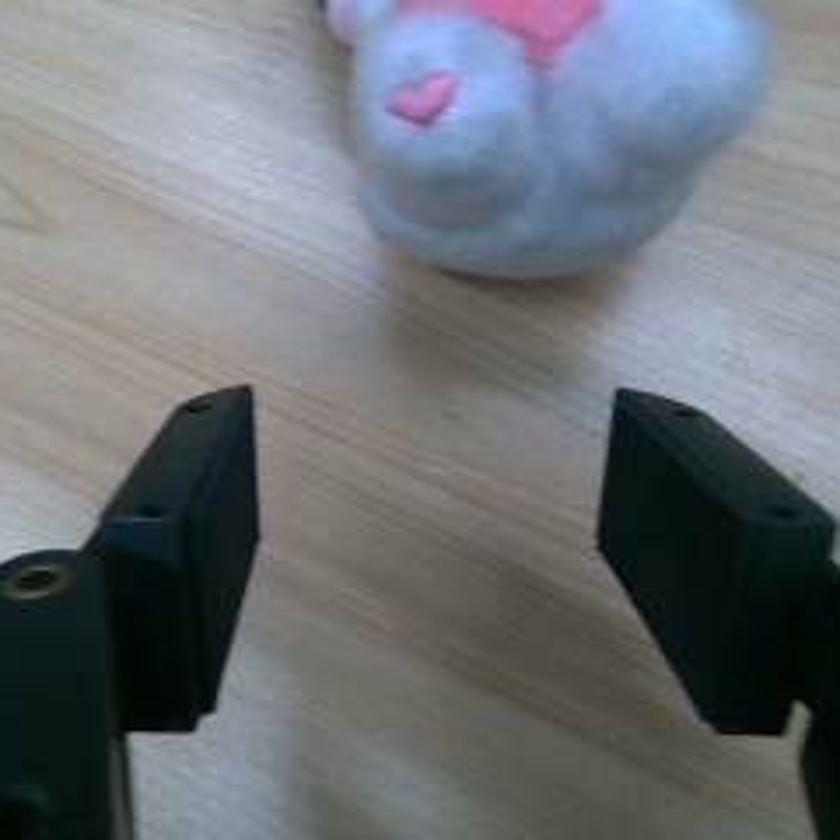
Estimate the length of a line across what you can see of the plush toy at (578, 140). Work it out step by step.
Actual size ≈ 4.5 cm
Edges: (355, 140), (729, 140)
Size in the image = 729 − 355 = 374 px
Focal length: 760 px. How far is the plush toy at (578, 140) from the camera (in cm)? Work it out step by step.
Distance from the camera = focal length × actual size / size in the image = 760 × 4.5 / 374 = 9.1 cm
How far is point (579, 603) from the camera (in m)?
0.120
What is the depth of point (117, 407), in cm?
13.4
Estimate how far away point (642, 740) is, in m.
0.115
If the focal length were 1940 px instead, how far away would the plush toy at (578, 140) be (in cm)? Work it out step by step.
Distance from the camera = focal length × actual size / size in the image = 1940 × 4.5 / 374 = 23.3 cm
